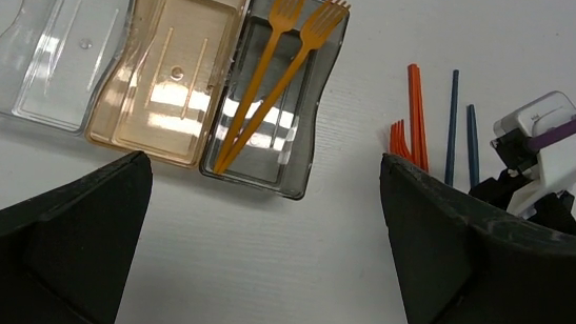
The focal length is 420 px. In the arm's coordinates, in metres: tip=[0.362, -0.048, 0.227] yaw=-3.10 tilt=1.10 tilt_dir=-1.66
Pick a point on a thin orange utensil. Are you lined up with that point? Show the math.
Thin orange utensil: pixel (334, 9)
Spot straight below the gripper: (215, 185)
Offset right in the image ≈ 0.085 m
Offset up in the image ≈ 0.138 m
Image right, in the arm's axes = (cos(yaw), sin(yaw)) = (cos(-3.10), sin(-3.10)) = (-0.999, -0.042)
Image up, in the arm's axes = (-sin(yaw), cos(yaw)) = (0.042, -0.999)
Move = offset right * image right + offset up * image up = 0.085 * (-0.999, -0.042) + 0.138 * (0.042, -0.999) = (-0.079, -0.141) m
New position = tip + move = (0.362, -0.048) + (-0.079, -0.141) = (0.283, -0.189) m
Length of the move = sqrt((-0.079)^2 + (-0.141)^2) = 0.162 m
Lined up (within 0.02 m)? 0.162 >= 0.02, so no
